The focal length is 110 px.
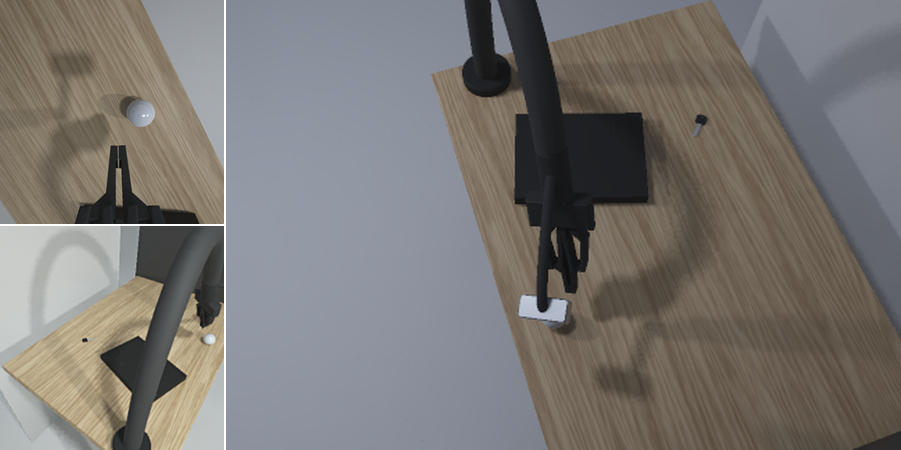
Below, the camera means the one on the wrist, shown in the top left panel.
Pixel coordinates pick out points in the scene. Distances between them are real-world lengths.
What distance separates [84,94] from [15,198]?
38.5 cm

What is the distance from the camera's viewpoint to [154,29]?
14.8 cm

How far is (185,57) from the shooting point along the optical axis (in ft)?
2.621

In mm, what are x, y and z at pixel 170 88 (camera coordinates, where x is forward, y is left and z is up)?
(158, -87, 35)

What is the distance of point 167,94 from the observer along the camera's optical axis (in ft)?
0.526

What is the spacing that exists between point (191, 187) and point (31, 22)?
397 millimetres

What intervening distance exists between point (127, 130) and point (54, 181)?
22.5 cm

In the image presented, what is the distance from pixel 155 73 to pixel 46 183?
1.129ft

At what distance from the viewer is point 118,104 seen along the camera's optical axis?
0.603 feet

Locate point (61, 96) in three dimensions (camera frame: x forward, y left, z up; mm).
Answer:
(210, 96, 29)

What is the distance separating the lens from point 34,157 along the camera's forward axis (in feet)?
0.873

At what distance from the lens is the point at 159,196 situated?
0.657ft

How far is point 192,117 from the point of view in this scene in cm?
15.8

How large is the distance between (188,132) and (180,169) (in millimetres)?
67

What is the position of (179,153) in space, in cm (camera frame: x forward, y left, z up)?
(17.4, -11.1, -6.8)

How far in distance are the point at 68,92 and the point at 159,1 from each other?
1.042 meters

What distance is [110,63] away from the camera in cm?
17.3

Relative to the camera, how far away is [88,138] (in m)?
0.214
